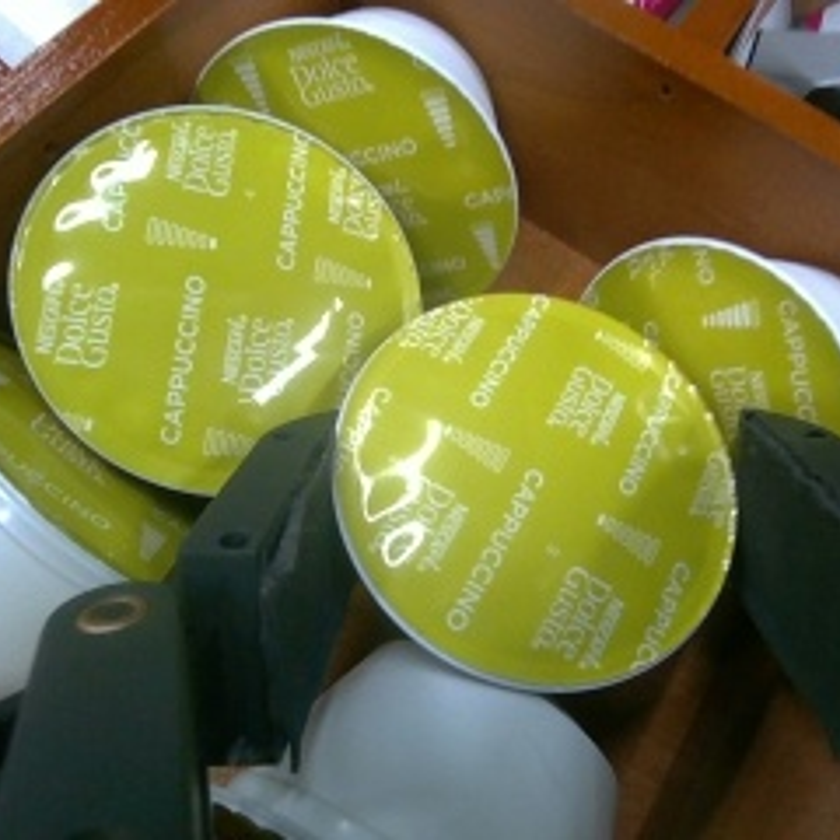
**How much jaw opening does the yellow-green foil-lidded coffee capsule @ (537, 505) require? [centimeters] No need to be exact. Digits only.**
4

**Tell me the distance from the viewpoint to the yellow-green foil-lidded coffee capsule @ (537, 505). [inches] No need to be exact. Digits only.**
3

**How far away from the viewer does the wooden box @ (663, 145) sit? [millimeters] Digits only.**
121

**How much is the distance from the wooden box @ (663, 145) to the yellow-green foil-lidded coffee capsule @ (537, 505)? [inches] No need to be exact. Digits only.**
3

